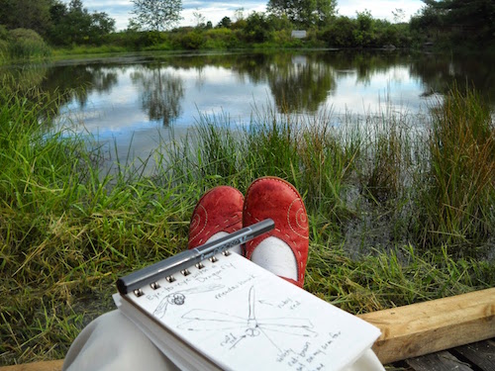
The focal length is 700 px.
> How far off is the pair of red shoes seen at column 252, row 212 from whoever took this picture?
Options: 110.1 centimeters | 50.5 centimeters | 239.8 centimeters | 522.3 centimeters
110.1 centimeters
